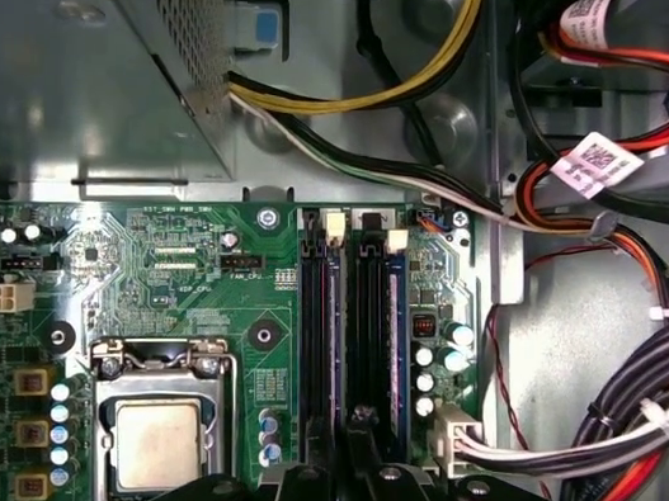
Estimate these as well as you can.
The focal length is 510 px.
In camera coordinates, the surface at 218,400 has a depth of 18 centimeters.
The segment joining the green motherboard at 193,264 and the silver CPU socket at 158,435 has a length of 6 centimeters.
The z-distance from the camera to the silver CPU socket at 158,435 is 18 centimeters.
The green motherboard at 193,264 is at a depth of 18 centimeters.
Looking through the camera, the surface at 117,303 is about 18 centimeters away.
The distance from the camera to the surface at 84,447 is 17 centimeters.
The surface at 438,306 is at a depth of 19 centimeters.
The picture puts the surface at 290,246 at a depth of 19 centimeters.
